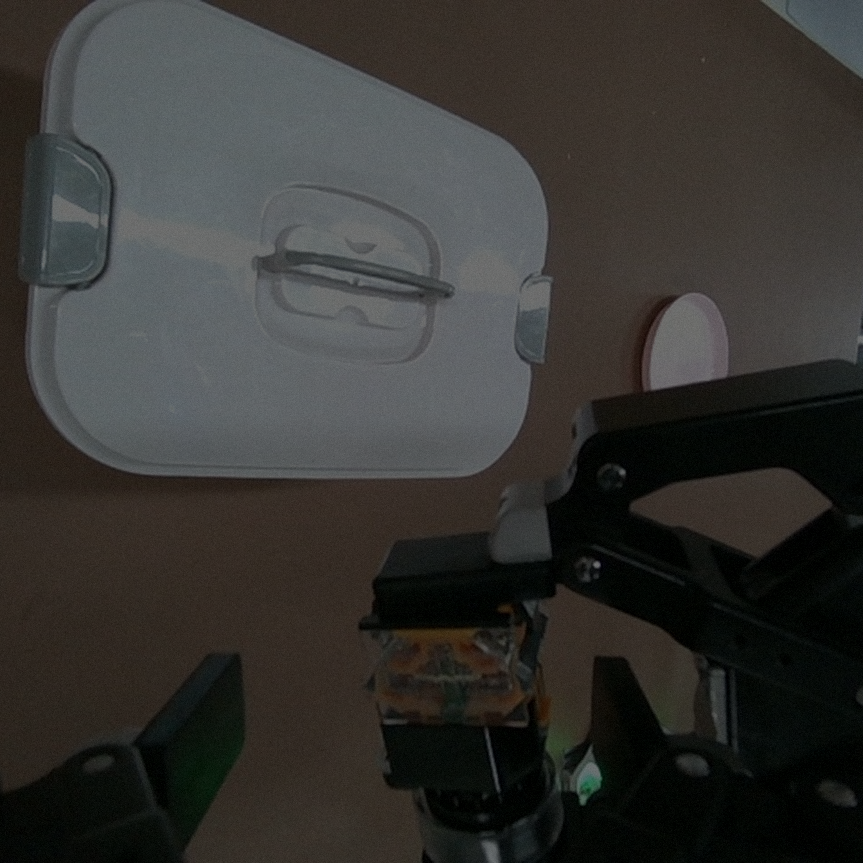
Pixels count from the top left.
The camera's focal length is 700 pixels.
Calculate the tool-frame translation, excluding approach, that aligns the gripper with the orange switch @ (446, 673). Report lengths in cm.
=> 0.8 centimeters right and 1.8 centimeters up
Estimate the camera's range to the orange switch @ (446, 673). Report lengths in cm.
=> 13.8 centimeters
